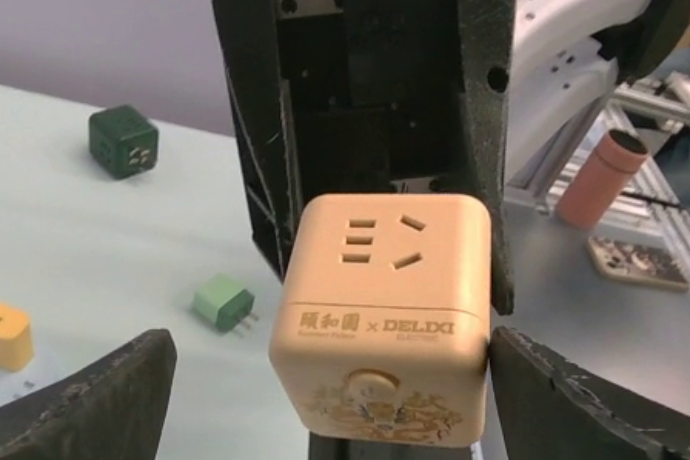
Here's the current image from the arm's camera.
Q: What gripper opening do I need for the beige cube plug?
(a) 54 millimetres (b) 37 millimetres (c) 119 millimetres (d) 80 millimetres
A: a
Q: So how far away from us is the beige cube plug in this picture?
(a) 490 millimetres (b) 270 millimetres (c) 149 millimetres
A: c
